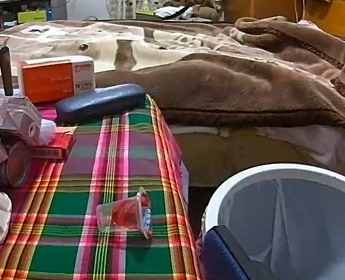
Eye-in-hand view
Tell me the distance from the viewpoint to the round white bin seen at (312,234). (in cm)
38.1 centimeters or so.

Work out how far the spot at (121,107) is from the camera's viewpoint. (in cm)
It's about 49.0 centimeters away.

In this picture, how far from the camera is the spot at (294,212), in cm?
It's roughly 38.7 centimeters from the lens.

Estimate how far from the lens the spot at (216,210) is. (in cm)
Estimated at 29.6 centimeters.

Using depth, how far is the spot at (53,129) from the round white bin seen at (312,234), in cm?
About 35.4 centimeters apart.

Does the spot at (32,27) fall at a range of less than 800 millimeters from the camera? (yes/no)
No

